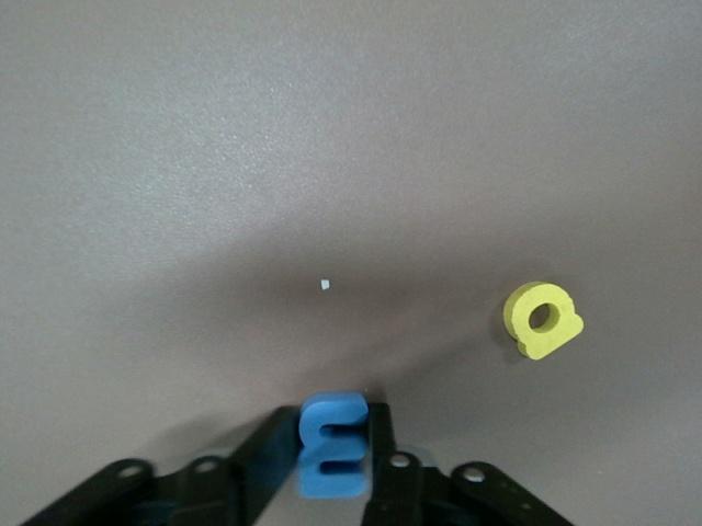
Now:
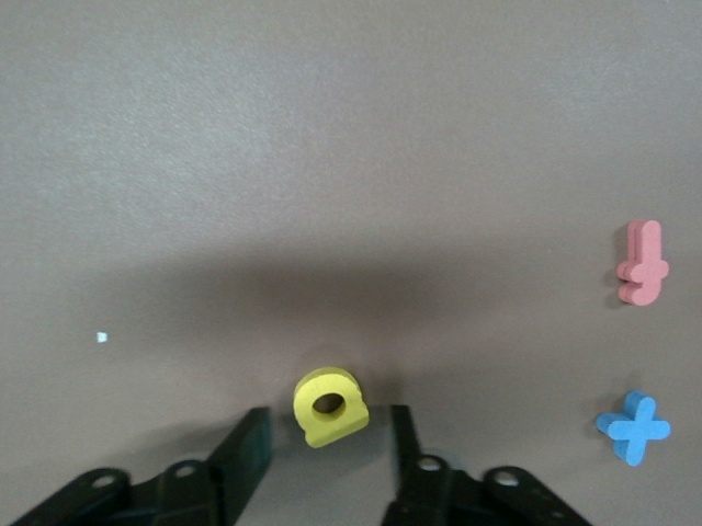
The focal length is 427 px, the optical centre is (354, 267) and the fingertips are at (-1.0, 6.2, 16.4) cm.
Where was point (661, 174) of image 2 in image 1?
out of view
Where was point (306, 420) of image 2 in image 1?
[524, 332]
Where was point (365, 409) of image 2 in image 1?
[578, 315]
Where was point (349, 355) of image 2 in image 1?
[550, 269]
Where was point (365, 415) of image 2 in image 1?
[579, 322]
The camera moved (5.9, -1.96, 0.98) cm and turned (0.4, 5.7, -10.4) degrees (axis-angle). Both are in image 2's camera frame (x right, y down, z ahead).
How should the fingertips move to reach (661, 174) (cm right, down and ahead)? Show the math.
Same point in image 1: out of view, so can't triangulate
Estimated depth ≈ 17.4 cm
Right of the camera ≈ 12.7 cm
Down from the camera ≈ -3.8 cm
From the fingertips = (right, down, depth) − fingertips = (12.7, -3.8, 17.4) − (-1.0, 6.2, 16.4) = (13.7, -10.0, 1.0) cm
Would closing now pinch that exact spot? no
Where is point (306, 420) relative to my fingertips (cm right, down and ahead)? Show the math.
Same point in image 1: (524, 332)
Lens distortion: small
Corrected for the turn = (524, 332) rotated by (-0.4, -5.7, 10.4) degrees = (463, 358)
Disparity in x = 463 − 306 = 157 px
Pixels from centre = 463 − 354 = 109 px
Depth = (focal length × move right − pixels from centre × move ahead) / disparity = (427 × 5.9 − 109 × 0.98) / 157 = (2519.3 − 106.82) / 157 = 2412.48 / 157 = 15.4 cm
Right of the camera = (x − centre x) × depth / focal length = (306 − 354) × 15.4 / 427 = -1.7 cm
Down from the camera = (y − centre y) × depth / focal length = (420 − 267) × 15.4 / 427 = 5.5 cm
From the fingertips = (right, down, depth) − fingertips = (-1.7, 5.5, 15.4) − (-1.0, 6.2, 16.4) = (-0.7, -0.7, -1.0) cm
Would closing now pinch that exact spot? yes
